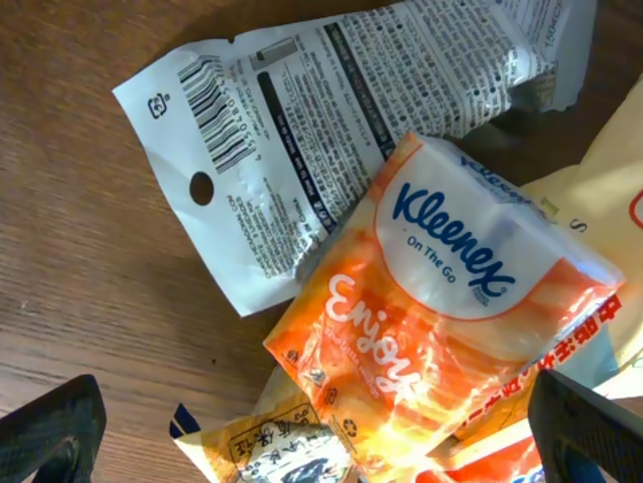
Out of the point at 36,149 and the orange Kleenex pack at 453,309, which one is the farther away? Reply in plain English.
The point at 36,149, I'd say.
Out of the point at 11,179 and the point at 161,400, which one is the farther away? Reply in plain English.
The point at 161,400, I'd say.
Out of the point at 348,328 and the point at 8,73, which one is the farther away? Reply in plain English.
The point at 8,73, I'd say.
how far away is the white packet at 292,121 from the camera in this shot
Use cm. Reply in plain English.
About 12.2 centimetres from the camera.
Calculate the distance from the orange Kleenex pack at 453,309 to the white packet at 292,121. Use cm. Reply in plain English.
Just about 6.7 centimetres.
